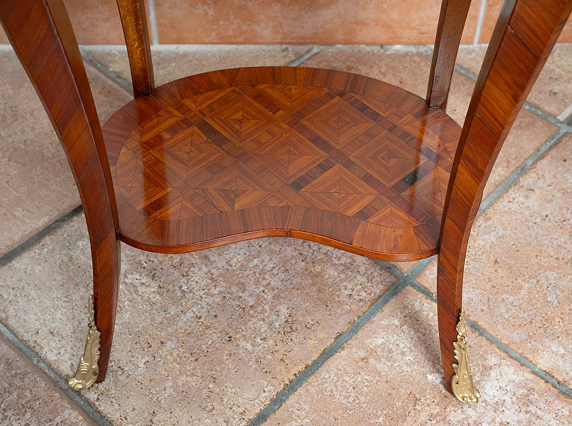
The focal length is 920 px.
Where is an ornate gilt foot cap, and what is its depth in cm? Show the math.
Pixel: (89, 355)
Opposite edges: (83, 388), (93, 294)
Apparent size = sqrt((93 - 83)^2 + (388 - 294)^2) = 95 px
True size: about 8.8 cm
Depth = focal length * true size / apparent size = 920 * 8.8 / 95 = 85.2 cm
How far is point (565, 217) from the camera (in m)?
1.051
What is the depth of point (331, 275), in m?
0.986
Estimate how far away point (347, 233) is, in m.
0.808
